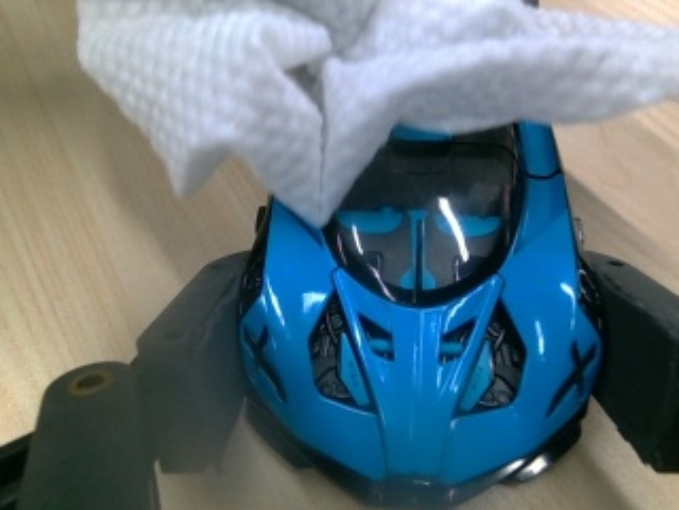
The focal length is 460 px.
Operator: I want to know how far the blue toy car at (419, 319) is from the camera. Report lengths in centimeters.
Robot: Approximately 8.3 cm
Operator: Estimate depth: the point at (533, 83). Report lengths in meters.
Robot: Approximately 0.072 m
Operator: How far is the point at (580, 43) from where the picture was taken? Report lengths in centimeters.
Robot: Approximately 6.8 cm
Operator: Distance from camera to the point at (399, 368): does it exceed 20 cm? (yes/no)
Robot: No
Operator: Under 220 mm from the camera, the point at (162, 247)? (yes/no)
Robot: Yes
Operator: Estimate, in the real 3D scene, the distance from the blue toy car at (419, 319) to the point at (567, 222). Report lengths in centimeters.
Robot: Approximately 3.2 cm
